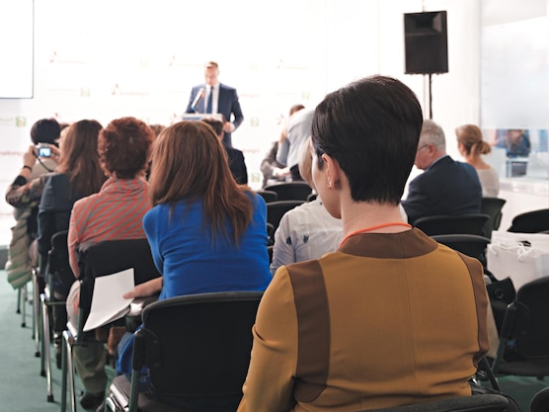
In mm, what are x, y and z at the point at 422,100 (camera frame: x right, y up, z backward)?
(1899, 1359, -10311)

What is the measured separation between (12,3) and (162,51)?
7.06 ft

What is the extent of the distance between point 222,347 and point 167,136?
920 mm

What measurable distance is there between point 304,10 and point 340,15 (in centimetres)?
53

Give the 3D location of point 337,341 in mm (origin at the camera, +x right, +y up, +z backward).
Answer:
(108, -233, -1379)

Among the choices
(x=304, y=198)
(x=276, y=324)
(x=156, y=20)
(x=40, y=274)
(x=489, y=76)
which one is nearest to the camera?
(x=276, y=324)

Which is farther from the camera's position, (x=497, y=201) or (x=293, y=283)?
(x=497, y=201)

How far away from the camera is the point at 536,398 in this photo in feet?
4.86

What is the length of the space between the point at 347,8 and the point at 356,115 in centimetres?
1064

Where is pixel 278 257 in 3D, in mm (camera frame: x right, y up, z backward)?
(17, -203, -3161)

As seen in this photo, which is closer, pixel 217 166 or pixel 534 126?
pixel 217 166

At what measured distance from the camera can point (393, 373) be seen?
1.41 meters

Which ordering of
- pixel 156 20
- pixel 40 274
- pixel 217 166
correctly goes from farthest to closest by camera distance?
pixel 156 20
pixel 40 274
pixel 217 166

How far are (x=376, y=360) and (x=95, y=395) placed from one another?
3.10 meters

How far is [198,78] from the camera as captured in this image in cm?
1117

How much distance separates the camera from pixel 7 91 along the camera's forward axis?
9788 millimetres

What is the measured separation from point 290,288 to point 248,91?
10299 mm

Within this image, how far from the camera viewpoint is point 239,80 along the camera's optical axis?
1142 centimetres

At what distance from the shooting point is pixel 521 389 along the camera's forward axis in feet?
14.3

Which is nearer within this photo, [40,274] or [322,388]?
[322,388]

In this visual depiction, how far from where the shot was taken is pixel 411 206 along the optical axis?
16.3 ft

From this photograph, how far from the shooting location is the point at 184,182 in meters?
2.93

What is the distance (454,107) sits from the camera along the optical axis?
956 cm
